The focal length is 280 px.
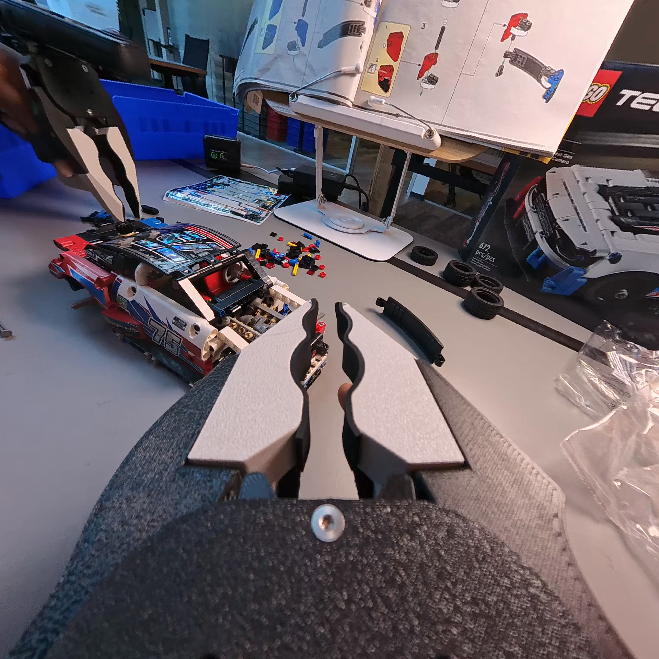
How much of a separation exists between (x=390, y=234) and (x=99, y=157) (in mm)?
430

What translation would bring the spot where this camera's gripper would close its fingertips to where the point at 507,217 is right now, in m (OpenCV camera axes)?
(0.262, -0.150, 0.254)

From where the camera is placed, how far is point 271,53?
37.1 cm

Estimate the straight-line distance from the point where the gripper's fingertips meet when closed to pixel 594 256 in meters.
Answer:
0.400

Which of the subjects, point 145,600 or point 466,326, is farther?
point 466,326

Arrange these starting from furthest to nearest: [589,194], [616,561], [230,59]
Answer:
[230,59]
[589,194]
[616,561]

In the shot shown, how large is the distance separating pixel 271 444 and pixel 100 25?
5045 mm

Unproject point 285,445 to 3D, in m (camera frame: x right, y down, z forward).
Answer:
(-0.011, 0.028, 0.068)

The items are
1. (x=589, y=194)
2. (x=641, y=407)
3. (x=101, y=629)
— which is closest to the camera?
(x=101, y=629)

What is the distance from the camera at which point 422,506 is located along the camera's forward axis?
52 mm

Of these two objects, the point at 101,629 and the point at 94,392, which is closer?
the point at 101,629

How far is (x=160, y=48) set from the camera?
458.5 cm

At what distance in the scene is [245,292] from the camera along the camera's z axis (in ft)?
0.716

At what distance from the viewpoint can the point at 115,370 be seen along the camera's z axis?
0.668 feet

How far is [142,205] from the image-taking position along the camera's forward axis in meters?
0.402

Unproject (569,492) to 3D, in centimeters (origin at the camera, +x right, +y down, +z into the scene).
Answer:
(17.3, 11.7, 19.9)

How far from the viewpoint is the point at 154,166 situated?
0.557 metres

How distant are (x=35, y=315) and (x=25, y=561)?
7.34 inches

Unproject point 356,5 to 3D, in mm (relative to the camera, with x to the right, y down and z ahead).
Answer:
(31, -378, 322)

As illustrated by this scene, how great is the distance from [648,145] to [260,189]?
1.859 feet

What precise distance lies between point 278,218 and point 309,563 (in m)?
0.492

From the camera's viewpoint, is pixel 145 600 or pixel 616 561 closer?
pixel 145 600

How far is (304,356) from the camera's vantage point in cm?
10.2

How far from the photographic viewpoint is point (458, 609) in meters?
0.040

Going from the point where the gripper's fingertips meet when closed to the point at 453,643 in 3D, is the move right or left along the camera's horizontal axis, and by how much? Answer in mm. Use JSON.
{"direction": "right", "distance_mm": 17}

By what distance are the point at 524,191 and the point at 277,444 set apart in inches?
18.72

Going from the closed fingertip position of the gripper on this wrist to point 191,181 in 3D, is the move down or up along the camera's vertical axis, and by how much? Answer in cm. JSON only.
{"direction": "up", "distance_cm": 27.0}
